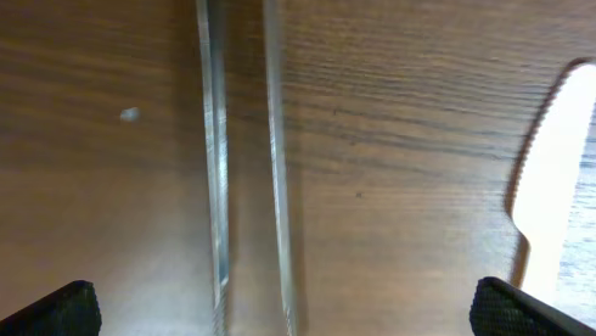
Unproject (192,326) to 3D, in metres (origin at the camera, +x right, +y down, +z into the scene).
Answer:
(-0.060, 0.090, 0.223)

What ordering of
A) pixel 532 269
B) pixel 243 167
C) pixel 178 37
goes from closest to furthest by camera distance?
1. pixel 178 37
2. pixel 243 167
3. pixel 532 269

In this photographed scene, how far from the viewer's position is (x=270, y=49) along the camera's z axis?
15.4 cm

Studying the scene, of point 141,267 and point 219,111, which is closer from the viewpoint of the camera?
point 219,111

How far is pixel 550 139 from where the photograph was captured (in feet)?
0.556

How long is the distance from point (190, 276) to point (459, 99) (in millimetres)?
155

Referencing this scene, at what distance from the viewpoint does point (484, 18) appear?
0.148 meters

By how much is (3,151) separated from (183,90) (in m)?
0.091

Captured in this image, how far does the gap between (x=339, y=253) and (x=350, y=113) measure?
0.073 metres

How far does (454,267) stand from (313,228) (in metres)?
0.075

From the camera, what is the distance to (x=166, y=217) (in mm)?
190

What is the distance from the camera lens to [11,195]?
185 mm

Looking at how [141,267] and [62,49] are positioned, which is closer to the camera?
[62,49]

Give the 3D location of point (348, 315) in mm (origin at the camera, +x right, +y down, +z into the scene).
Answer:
(27, 81, 217)

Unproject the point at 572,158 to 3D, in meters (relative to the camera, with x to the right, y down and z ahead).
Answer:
(0.119, -0.004, 0.173)

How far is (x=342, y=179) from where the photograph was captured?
179 millimetres

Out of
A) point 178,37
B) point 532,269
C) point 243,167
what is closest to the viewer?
point 178,37

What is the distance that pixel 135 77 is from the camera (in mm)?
159

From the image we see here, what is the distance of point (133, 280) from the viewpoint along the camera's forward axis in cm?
20.8

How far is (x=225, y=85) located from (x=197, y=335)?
0.147m

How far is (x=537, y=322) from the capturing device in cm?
7.3

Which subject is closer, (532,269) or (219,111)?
(219,111)

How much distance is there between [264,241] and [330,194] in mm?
42
